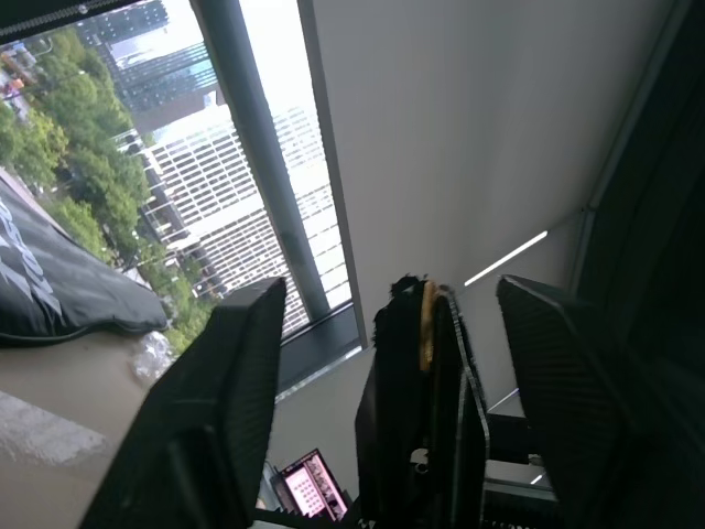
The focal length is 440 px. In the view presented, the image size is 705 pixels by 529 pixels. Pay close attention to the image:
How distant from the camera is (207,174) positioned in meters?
1.266

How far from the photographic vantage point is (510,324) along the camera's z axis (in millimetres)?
100

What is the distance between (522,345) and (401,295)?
0.032 meters

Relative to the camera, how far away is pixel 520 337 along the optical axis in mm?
96

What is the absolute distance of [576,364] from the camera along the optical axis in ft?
0.232

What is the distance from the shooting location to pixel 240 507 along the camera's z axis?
0.233 ft

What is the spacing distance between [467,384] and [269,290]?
0.161 ft

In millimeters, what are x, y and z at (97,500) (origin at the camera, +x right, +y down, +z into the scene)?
(-36, 33, 61)

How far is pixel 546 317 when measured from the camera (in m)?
0.082

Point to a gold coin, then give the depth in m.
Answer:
(426, 324), 0.109 m

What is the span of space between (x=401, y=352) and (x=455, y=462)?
2.7 centimetres

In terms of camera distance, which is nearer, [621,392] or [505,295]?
[621,392]

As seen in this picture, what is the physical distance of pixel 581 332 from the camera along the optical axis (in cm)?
7.2

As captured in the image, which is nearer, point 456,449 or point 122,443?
point 122,443

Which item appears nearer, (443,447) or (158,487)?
(158,487)

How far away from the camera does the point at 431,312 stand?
4.32 inches

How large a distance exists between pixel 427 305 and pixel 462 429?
3.0cm

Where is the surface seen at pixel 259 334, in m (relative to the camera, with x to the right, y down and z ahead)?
(-0.017, 0.012, 0.080)
